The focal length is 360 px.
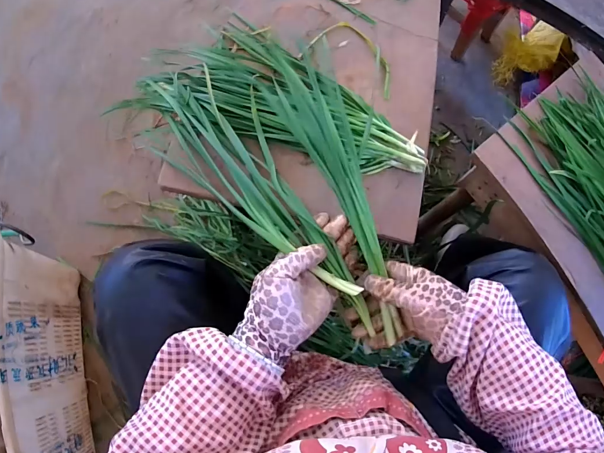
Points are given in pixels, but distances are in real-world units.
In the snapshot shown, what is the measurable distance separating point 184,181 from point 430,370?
39.3 cm

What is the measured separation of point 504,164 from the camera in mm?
415

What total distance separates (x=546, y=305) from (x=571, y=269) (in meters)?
0.109

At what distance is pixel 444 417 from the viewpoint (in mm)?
333

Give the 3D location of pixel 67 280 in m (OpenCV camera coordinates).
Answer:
(-0.560, 0.112, 0.706)

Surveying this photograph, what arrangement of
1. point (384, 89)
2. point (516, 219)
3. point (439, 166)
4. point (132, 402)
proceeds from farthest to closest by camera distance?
point (439, 166) → point (384, 89) → point (516, 219) → point (132, 402)

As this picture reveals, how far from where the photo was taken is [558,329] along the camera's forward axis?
1.088 ft

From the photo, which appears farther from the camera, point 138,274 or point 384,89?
point 384,89

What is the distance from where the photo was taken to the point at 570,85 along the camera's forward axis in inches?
18.31

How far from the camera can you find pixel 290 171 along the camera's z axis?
18.30 inches

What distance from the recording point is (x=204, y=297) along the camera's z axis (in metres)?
0.387

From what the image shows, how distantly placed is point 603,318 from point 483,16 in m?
0.762

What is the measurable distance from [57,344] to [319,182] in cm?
66.1

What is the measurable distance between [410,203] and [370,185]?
2.27 inches

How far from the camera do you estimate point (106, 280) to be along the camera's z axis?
1.071 feet

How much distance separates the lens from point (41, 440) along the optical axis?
1.528 ft

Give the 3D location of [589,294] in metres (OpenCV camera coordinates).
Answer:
(0.397, 0.085, 0.368)

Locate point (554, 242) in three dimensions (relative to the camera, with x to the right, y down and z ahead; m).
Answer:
(0.336, 0.014, 0.389)

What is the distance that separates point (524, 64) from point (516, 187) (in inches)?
30.16

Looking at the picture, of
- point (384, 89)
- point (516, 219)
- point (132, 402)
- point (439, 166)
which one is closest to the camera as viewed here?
point (132, 402)

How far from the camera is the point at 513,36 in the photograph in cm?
88.0

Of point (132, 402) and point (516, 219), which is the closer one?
point (132, 402)
